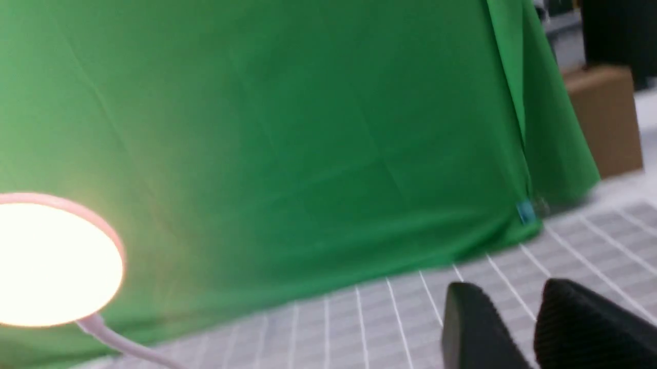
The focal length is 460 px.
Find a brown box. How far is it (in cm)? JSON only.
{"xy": [605, 118], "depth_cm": 69.1}
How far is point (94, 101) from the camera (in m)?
0.60
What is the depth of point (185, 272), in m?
0.68
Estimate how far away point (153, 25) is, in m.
0.57
